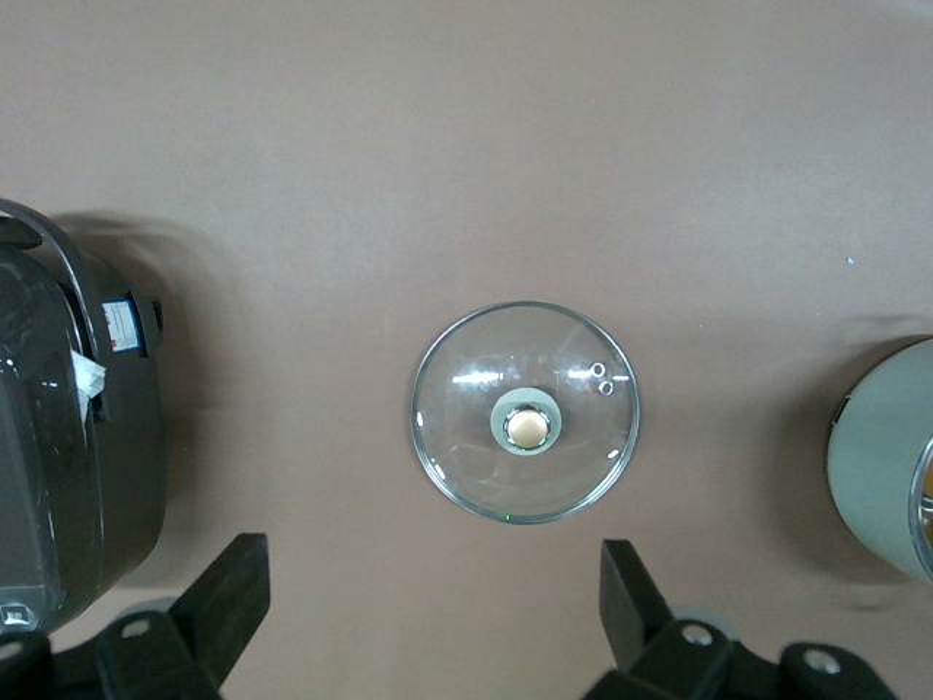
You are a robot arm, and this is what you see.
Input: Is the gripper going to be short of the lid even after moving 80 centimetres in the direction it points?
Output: No
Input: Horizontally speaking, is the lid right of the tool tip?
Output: Yes
